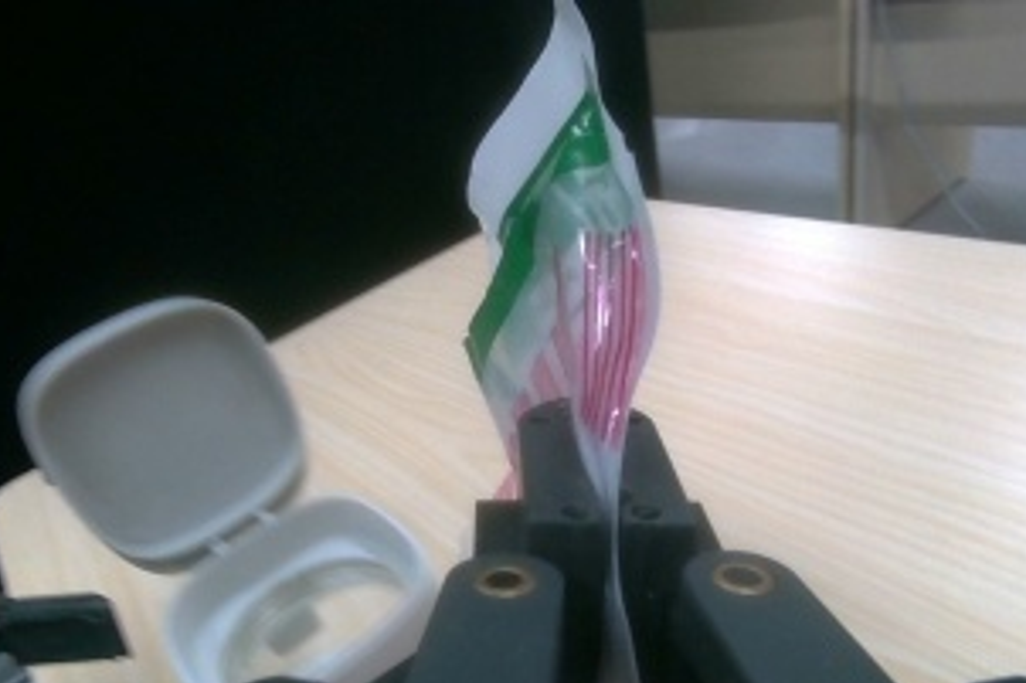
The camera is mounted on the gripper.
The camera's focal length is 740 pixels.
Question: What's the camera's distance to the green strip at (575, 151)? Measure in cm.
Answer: I'd say 11.8 cm.

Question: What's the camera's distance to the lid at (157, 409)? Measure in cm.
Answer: I'd say 22.9 cm.

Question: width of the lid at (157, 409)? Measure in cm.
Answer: About 7.2 cm across.

